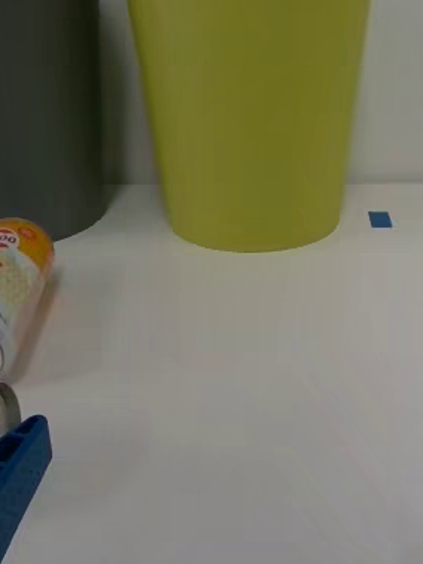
How far away does the surface at 191,279 sit from the point where this was shot in centimeters? Digits only. Answer: 44.1
Is the surface at 88,472 further back in the scene than the surface at 227,316? Answer: no
What's the distance to the surface at 160,95 from the camera position in centimeters? Digits only. Answer: 44.0
